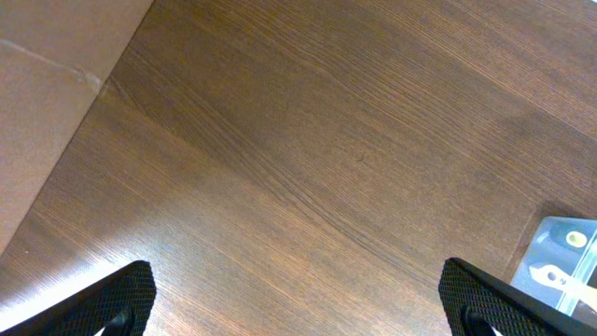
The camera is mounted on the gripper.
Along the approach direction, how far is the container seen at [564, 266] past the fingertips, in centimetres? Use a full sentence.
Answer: In the gripper's forward direction, the gap from the tips to the container seen at [564, 266] measures 21.1 centimetres.
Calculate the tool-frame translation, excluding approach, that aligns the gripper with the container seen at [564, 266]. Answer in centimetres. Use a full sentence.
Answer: Aligning the claw with the container seen at [564, 266] in the gripper's frame takes 32.9 centimetres right and 20.1 centimetres down.
